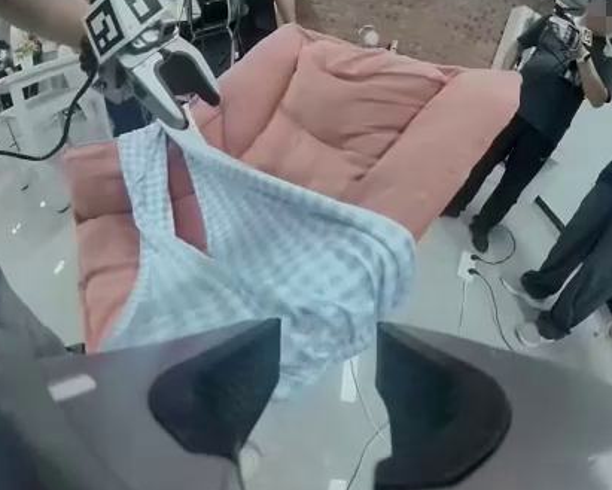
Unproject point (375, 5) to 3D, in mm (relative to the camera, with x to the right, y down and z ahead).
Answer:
(646, -2370, 1410)

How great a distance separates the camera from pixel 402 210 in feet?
0.67

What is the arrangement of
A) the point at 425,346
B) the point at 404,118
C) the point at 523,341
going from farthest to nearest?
the point at 523,341 → the point at 404,118 → the point at 425,346

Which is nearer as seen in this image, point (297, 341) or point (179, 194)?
point (297, 341)

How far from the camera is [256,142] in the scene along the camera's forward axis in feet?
1.71

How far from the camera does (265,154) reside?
0.50 meters

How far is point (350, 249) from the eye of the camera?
213 millimetres

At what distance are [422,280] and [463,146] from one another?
100.2 centimetres

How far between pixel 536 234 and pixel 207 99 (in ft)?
8.12

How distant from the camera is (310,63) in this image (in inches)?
16.08

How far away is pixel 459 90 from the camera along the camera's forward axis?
229 millimetres

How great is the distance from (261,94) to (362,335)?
0.55m

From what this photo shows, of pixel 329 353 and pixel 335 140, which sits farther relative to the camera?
pixel 335 140

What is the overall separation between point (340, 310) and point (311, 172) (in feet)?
1.04

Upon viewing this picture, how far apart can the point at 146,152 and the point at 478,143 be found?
0.62 m

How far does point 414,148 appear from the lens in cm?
23.5

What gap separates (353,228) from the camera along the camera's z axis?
0.22m

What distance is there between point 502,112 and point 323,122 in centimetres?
32.4

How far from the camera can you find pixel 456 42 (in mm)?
1428

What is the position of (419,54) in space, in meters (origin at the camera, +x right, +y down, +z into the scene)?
(1.154, -1.965, 1.646)

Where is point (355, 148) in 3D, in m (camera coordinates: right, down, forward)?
(0.089, -0.177, 0.379)

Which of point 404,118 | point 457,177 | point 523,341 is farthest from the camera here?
point 523,341

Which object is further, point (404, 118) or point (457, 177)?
point (404, 118)
